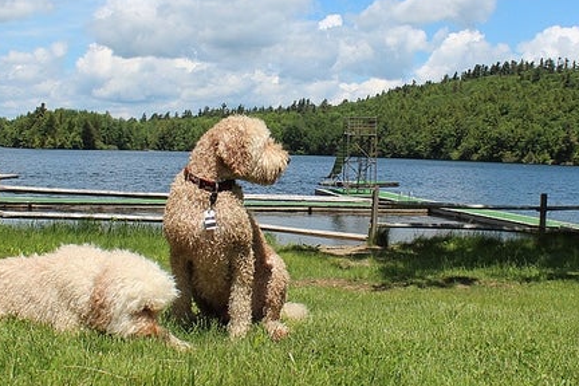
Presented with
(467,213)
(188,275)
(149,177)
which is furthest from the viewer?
(149,177)

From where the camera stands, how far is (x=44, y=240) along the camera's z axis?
13238 millimetres

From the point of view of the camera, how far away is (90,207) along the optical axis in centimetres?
2821

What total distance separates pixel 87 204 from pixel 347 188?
2158 centimetres

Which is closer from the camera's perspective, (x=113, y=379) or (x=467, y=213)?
(x=113, y=379)

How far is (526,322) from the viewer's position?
264 inches

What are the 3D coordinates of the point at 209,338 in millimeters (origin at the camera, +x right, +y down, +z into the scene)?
(-510, 934, 4974)

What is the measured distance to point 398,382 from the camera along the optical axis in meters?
3.82

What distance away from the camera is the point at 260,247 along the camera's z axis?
556 centimetres

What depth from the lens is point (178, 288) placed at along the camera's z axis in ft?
17.4

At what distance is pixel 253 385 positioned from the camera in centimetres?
363

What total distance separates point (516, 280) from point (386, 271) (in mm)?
2254

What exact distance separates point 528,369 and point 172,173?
72771 millimetres

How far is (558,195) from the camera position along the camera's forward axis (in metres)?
69.5

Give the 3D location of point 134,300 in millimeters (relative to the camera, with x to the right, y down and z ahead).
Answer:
(-905, 629, 4538)

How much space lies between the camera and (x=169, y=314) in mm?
5308

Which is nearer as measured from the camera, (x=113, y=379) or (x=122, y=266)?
(x=113, y=379)

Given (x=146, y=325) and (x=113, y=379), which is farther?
(x=146, y=325)

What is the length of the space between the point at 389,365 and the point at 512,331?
212 cm

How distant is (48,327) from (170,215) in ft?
3.37

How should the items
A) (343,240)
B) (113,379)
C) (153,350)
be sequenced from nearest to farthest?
(113,379), (153,350), (343,240)

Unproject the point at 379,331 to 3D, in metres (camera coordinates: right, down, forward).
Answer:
(0.65, 0.99, 5.48)

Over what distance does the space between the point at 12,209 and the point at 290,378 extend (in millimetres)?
22593
